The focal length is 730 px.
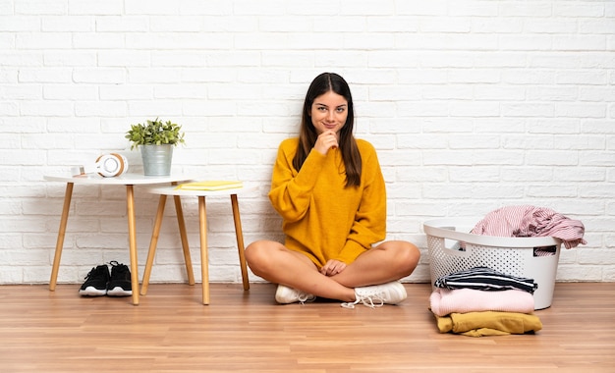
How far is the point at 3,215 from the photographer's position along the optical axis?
343cm

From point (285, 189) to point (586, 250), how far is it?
4.95 feet

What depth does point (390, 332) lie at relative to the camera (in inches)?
101

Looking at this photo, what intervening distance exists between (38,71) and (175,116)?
2.17ft

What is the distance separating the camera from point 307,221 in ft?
10.6

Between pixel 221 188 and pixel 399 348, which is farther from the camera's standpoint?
pixel 221 188

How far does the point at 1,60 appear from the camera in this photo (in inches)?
133

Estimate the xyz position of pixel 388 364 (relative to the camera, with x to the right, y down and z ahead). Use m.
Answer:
(0.24, 0.53, 2.17)

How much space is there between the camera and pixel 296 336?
249 centimetres

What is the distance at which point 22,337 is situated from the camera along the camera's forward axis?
2486 millimetres

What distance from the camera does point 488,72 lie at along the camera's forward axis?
3443 millimetres

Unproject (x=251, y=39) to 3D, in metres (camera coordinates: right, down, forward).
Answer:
(-0.26, -0.68, 3.39)

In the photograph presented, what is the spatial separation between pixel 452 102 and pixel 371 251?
2.89ft

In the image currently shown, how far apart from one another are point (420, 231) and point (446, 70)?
0.77m

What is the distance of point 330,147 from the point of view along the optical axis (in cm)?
310

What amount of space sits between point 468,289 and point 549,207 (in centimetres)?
110

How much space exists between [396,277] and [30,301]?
1.54 m

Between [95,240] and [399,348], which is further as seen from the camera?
[95,240]

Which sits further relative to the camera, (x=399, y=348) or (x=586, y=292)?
(x=586, y=292)

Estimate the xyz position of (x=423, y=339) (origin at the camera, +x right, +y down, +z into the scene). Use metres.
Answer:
(0.39, 0.52, 2.47)

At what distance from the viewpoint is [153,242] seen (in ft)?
10.5
